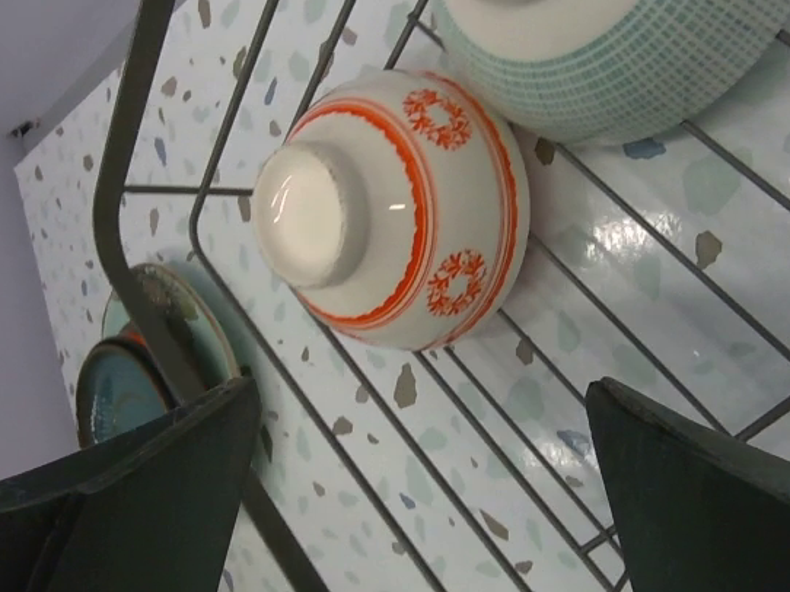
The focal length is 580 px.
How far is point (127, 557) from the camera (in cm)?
8.6
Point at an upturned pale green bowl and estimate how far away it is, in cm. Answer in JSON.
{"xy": [618, 31], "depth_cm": 13.6}
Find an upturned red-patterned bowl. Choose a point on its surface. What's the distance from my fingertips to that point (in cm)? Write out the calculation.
Where the fingertips would meet: at (420, 392), depth ≈ 14.9 cm
Upturned red-patterned bowl: at (385, 204), depth ≈ 18.3 cm
Ahead = object depth - fingertip depth = 18.3 - 14.9 = 3.4 cm
Right of the fingertips ≈ -1.1 cm
Down from the fingertips ≈ -5.6 cm
Total distance = √(ahead² + right² + down²) = √(3.4² + (-1.1)² + (-5.6)²) = 6.6 cm
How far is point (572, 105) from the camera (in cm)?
15.7
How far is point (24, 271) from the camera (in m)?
0.61
